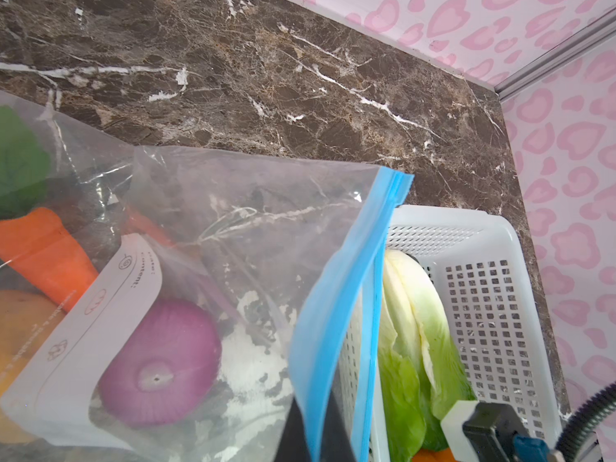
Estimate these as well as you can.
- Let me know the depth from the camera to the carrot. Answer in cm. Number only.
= 18.4
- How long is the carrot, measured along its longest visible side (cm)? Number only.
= 6.6
